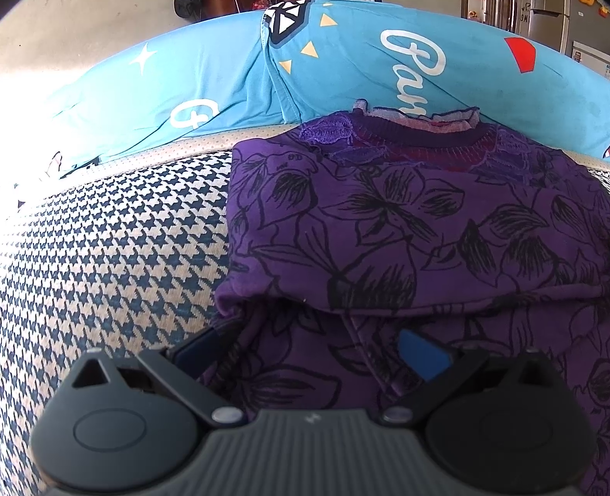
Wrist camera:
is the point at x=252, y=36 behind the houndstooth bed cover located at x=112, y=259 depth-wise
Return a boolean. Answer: true
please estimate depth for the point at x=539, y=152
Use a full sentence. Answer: Measured from the camera, the point at x=539, y=152 is 25.7 centimeters away.
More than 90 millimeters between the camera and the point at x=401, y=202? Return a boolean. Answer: true
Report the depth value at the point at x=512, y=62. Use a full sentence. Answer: The z-distance from the camera to the point at x=512, y=62 is 25.2 centimeters.
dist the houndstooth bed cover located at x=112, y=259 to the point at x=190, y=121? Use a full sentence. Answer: Going straight from the houndstooth bed cover located at x=112, y=259 to the point at x=190, y=121 covers 21.1 centimeters.
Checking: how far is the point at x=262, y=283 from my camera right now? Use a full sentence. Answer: Measured from the camera, the point at x=262, y=283 is 16.3 centimeters away.
